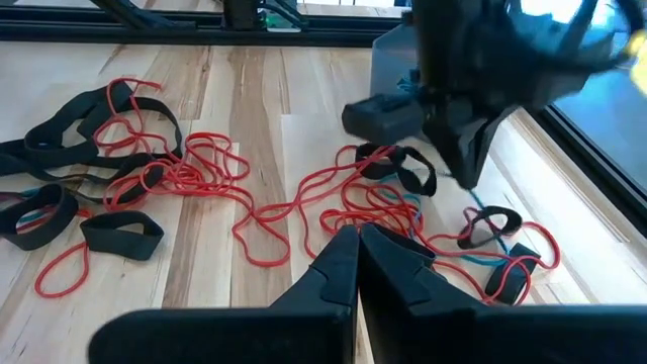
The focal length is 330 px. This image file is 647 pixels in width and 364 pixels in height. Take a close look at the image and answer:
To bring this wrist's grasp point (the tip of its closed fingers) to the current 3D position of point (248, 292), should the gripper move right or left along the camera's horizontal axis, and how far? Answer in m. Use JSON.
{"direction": "left", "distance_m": 0.067}

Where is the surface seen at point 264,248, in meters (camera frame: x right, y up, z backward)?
(-0.050, -0.051, -0.254)

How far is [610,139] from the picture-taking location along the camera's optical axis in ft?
6.323

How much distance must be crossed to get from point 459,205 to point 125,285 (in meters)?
0.276

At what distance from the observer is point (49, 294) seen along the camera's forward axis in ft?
0.706

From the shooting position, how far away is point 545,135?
39.2cm

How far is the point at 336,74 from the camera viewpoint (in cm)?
44.9

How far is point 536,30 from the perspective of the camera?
0.583ft

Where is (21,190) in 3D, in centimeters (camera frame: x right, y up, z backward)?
(-25.6, -0.7, -27.0)

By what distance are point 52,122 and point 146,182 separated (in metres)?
0.132

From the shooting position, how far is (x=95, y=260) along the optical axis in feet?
0.771

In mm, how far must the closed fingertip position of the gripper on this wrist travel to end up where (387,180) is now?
212

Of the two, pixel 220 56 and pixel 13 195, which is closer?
pixel 13 195

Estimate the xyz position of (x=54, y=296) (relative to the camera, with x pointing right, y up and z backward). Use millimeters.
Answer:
(-182, -76, -215)

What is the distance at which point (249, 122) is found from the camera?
0.359 m

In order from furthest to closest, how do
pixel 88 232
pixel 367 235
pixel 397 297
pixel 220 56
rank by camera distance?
pixel 220 56, pixel 88 232, pixel 367 235, pixel 397 297

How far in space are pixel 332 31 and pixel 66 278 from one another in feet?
1.482

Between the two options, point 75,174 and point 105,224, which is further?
point 75,174

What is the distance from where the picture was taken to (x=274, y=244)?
0.844ft

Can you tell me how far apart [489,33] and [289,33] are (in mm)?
353

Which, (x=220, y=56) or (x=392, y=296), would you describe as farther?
(x=220, y=56)

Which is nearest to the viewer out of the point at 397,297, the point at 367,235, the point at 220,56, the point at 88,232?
the point at 397,297

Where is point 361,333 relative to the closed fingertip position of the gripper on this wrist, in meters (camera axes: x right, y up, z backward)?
(0.011, -0.082, -0.108)

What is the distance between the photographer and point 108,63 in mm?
418

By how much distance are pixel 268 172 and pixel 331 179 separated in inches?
2.34

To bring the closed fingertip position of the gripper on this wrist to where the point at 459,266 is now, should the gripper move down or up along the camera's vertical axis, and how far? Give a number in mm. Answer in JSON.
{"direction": "down", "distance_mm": 48}

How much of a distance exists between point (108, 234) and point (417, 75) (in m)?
0.252
